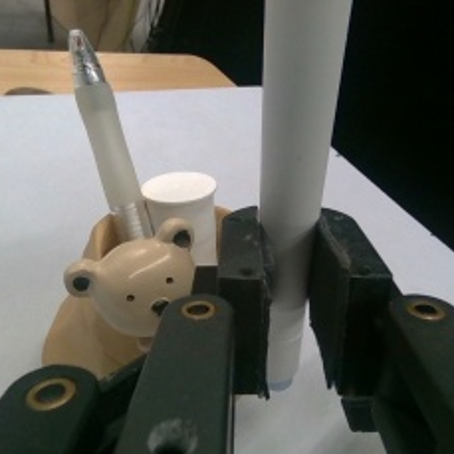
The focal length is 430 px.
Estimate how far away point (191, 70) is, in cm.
50.7
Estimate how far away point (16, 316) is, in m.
0.196
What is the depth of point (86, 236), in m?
0.243
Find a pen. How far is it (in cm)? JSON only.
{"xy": [92, 90], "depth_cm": 13.4}
